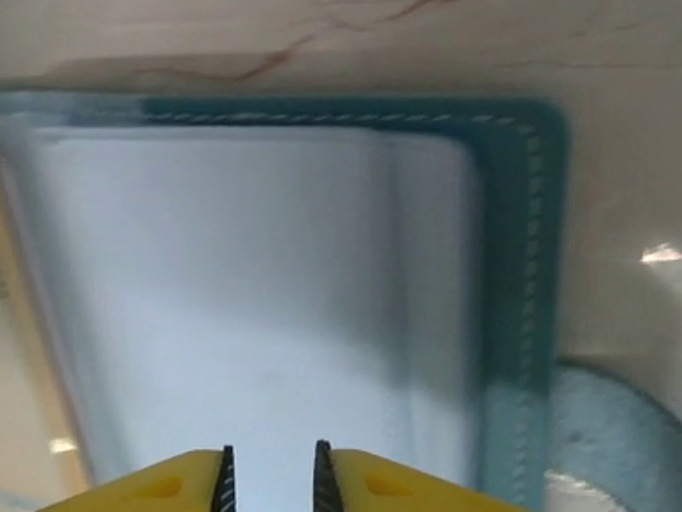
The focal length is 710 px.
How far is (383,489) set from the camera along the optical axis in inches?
3.16

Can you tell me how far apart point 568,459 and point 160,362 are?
70mm

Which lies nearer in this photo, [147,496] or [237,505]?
[147,496]

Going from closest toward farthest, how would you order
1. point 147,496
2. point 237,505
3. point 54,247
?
point 147,496, point 54,247, point 237,505

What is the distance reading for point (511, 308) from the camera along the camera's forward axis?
103 mm

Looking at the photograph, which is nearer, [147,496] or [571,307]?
[147,496]

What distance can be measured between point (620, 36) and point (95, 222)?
82 mm

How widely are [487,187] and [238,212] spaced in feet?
0.122

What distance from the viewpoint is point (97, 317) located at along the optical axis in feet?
0.406

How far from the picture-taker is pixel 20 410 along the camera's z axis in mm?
142

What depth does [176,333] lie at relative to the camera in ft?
0.399

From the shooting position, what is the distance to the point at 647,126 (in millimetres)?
88

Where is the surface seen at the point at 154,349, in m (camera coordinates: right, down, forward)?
(-0.034, 0.017, 0.125)

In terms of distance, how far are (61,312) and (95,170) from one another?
31mm

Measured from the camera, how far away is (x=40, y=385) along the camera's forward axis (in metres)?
0.135

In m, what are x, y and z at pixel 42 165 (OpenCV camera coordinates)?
(-0.049, -0.015, 0.111)

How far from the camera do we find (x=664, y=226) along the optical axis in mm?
94
